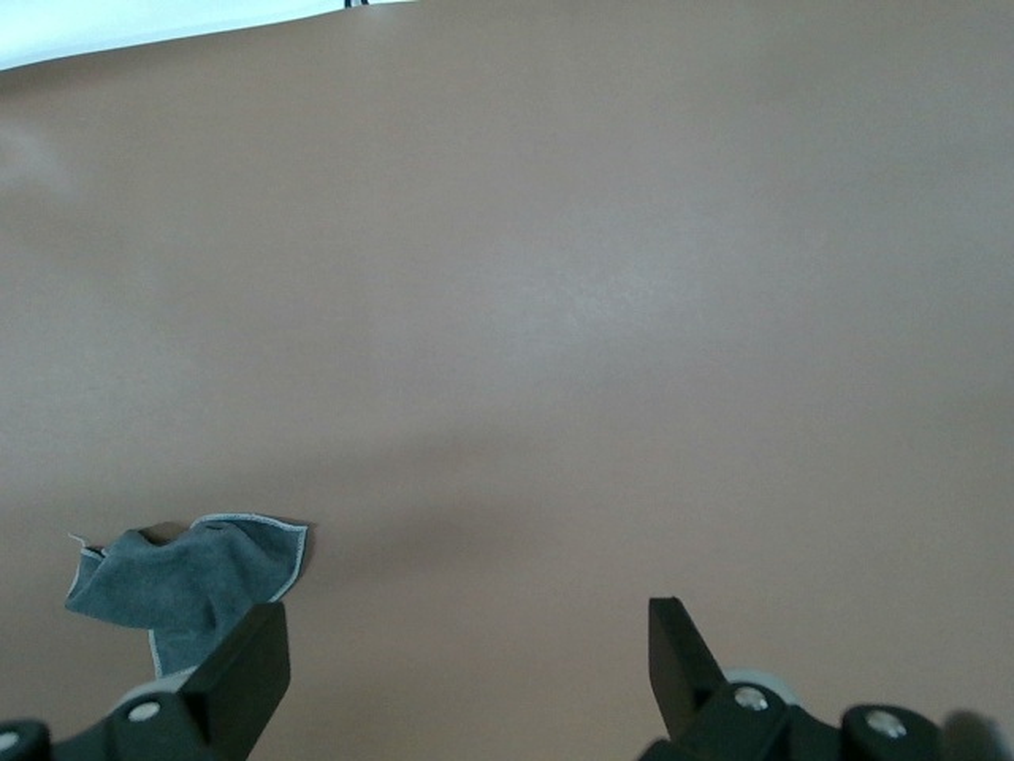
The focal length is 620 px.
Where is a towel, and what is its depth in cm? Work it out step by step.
Position in the image: (187, 587)
Opposite edges: (85, 614), (296, 574)
Size in the image = √((296 − 85)² + (614 − 574)²) = 215 px
True size ≈ 20.8 cm
Distance = focal length × true size / size in the image = 620 × 20.8 / 215 = 60.0 cm
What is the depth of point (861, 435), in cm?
62.2
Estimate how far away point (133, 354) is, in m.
0.610
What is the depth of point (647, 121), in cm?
60.2
